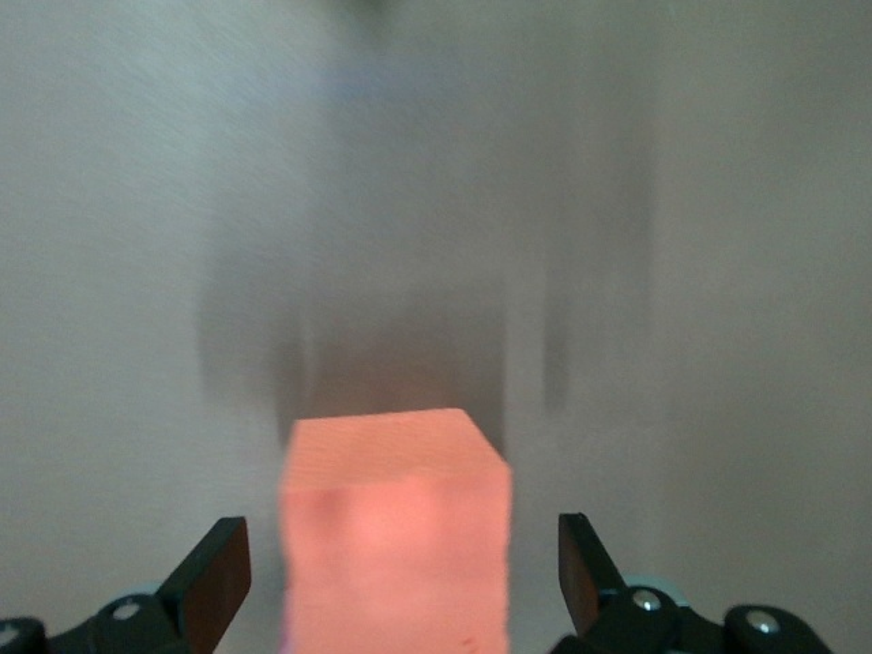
shift to point the gripper at the orange block at (395,500):
left 0 mm / up 21 mm
